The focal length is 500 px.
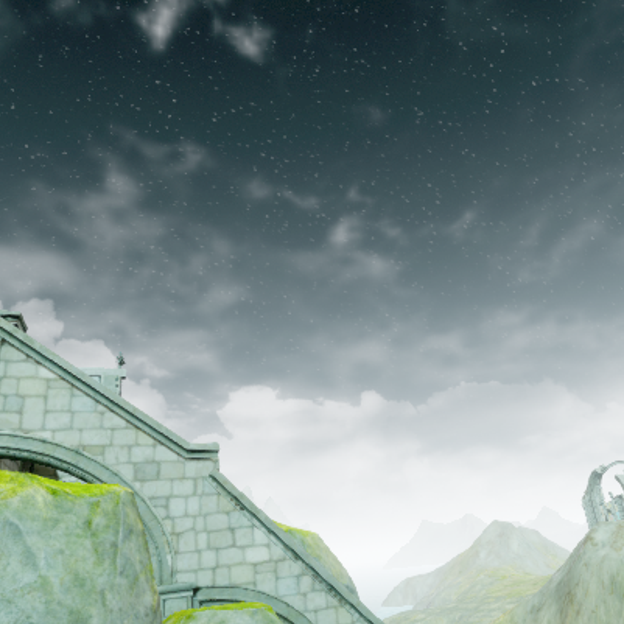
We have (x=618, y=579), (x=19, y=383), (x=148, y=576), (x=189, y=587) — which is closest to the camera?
(x=148, y=576)

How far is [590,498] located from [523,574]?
19.6 metres

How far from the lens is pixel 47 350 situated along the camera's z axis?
37.0 feet

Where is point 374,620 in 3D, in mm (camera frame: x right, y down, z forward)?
(1413, 7015, 10380)

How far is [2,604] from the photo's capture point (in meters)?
4.17

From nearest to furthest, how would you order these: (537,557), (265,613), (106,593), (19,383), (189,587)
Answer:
(106,593), (265,613), (189,587), (19,383), (537,557)

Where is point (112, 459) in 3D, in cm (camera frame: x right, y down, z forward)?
(-419, 322, 1065)

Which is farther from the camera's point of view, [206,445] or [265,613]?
[206,445]

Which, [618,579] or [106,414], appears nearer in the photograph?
[106,414]

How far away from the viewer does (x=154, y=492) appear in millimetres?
10550

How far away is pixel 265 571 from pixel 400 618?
172ft

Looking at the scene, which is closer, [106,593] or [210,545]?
[106,593]

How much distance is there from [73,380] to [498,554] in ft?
260

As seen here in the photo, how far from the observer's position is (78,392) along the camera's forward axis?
11139mm

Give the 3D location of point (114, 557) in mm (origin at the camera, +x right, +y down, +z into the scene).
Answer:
(-2023, 2565, 5037)

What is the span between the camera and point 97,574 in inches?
187

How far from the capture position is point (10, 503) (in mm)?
4755

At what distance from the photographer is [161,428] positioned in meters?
11.1

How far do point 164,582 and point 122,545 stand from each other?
5.54 meters

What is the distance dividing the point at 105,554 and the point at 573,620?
3359 centimetres

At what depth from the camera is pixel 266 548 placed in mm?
10596

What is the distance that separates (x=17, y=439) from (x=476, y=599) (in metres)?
56.8

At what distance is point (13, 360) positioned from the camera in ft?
36.4
